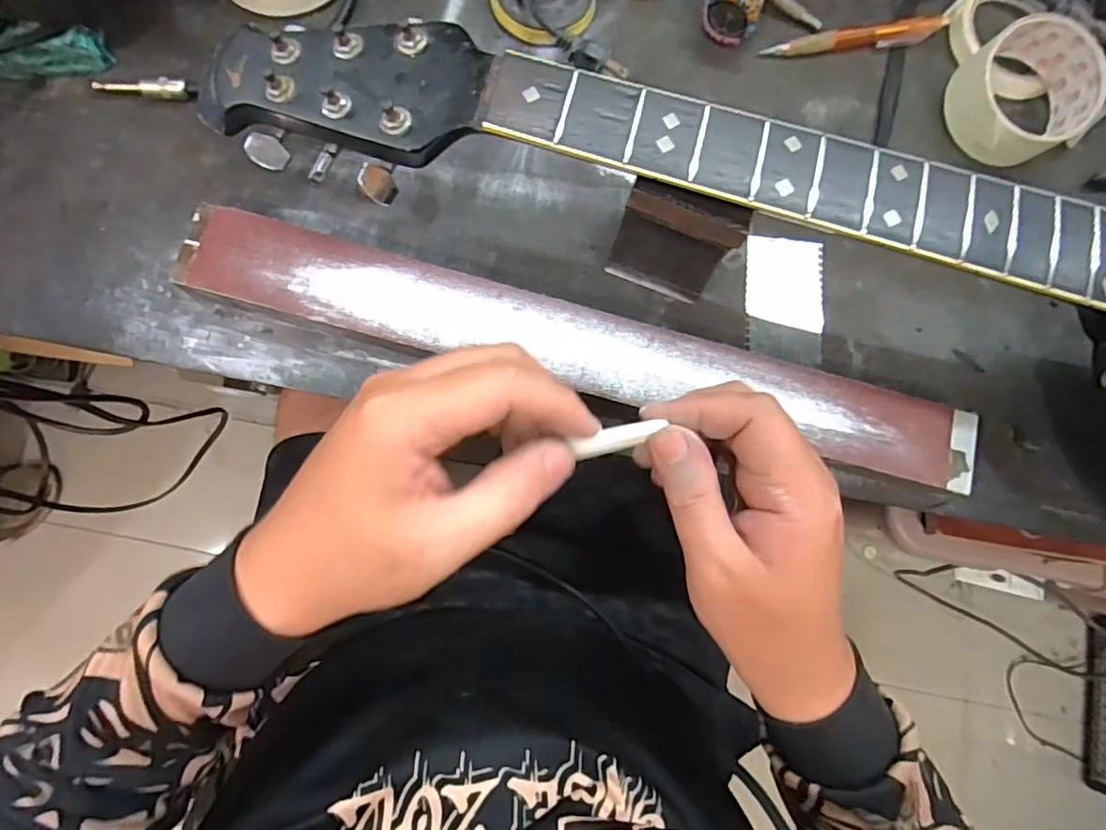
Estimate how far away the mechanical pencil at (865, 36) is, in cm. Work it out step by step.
Opposite edges: (758, 53), (947, 24)
Actual size across the view ≈ 13.8 cm
Size in pixels = √((947 − 758)² + (53 − 24)²) = 191 px
Focal length ≈ 570 px
Distance from the camera = focal length × actual size / size in pixels = 570 × 13.8 / 191 = 41.2 cm
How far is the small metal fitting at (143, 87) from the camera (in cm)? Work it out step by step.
Opposite edges: (91, 81), (196, 92)
Actual size across the view ≈ 6.7 cm
Size in pixels = √((196 − 91)² + (92 − 81)²) = 106 px
Distance from the camera = focal length × actual size / size in pixels = 570 × 6.7 / 106 = 36.0 cm
